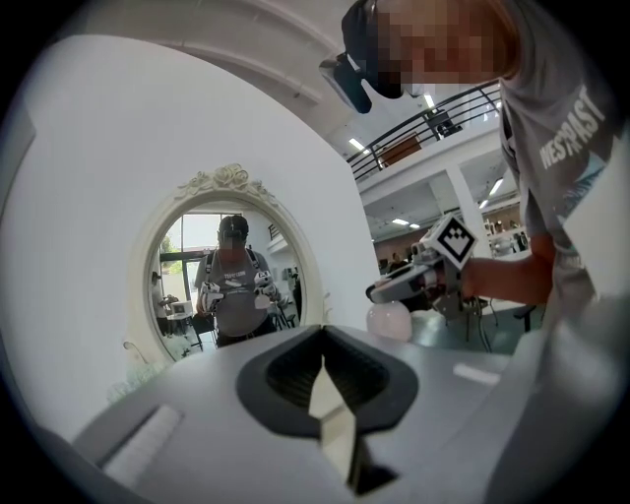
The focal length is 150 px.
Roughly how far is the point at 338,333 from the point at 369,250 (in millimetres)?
1006

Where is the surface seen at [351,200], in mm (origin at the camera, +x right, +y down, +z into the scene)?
(246, -382, 1027)

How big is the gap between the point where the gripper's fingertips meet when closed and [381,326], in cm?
15.8

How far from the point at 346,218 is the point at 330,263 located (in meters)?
0.371

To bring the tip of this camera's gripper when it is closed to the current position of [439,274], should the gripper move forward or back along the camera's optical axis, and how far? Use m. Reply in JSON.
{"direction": "forward", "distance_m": 0.082}

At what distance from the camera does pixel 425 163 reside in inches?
81.57

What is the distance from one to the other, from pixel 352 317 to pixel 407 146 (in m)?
3.516

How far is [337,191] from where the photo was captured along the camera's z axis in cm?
89.4

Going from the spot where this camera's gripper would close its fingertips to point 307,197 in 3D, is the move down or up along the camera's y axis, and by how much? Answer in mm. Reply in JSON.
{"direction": "up", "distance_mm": 314}

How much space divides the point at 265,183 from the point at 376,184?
2933mm

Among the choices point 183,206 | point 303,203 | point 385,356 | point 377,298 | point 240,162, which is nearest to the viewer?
point 385,356

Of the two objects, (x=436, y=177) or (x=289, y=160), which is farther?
(x=436, y=177)

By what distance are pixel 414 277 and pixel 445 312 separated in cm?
8.8

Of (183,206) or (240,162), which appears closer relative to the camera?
(183,206)

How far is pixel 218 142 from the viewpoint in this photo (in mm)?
415

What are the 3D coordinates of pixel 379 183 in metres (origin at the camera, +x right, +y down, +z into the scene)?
(1.266, -1.433, 2.771)

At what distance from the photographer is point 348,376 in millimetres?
77

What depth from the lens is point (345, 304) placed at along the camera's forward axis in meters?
0.682

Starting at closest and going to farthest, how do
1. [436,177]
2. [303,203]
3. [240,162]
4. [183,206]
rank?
[183,206] < [240,162] < [303,203] < [436,177]

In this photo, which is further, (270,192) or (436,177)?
(436,177)

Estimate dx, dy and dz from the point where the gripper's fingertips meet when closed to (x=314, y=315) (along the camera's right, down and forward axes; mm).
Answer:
(-21, 187, 434)

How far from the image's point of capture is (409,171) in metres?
2.318

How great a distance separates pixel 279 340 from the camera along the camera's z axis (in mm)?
81

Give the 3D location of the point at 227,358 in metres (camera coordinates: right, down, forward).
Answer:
(-0.045, 0.053, 0.058)

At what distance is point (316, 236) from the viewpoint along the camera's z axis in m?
0.644

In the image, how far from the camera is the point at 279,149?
61.1 centimetres

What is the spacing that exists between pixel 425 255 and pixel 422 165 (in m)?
2.997
